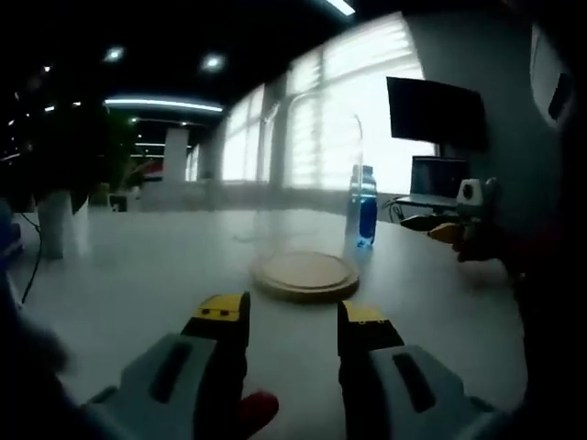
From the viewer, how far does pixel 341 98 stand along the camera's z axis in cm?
173.3

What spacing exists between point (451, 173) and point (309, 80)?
6.880 ft

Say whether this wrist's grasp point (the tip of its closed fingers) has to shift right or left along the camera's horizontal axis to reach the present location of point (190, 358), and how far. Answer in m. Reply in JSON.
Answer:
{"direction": "left", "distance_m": 0.037}

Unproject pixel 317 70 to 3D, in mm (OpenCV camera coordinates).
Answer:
(250, -1788, 1967)

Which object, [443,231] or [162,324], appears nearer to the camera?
[162,324]

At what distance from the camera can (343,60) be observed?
163.5 centimetres

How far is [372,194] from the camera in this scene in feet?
1.558

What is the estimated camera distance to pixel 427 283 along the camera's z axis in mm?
259

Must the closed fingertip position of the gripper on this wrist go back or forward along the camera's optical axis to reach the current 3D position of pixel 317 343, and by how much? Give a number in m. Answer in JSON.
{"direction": "forward", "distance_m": 0.027}

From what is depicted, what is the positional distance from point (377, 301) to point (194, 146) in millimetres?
5785

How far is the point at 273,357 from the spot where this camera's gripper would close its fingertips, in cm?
7.6

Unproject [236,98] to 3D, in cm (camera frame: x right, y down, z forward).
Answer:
(-140.5, -256.6, 370.5)

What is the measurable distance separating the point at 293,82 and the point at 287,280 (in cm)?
287.5

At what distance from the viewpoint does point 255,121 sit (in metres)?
3.144

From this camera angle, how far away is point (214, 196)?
113.9 cm

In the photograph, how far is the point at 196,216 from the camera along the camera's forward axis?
86.4 centimetres

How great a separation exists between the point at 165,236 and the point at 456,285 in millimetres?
688

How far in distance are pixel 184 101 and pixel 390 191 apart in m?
4.216

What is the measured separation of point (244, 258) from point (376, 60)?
202.1cm

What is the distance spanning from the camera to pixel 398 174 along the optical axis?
1.359m

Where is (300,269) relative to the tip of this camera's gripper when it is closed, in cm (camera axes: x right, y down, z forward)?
(0.6, 4.2, 17.4)

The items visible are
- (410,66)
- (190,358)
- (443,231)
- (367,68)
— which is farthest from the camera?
(367,68)

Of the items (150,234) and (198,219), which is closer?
(150,234)

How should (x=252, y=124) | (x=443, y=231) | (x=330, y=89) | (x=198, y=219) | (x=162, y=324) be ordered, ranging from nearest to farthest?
(x=162, y=324), (x=443, y=231), (x=198, y=219), (x=330, y=89), (x=252, y=124)

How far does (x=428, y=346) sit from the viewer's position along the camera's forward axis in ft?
0.398

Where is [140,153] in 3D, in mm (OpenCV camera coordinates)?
(-4236, -1563, 3763)

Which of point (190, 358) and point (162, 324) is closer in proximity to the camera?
point (190, 358)
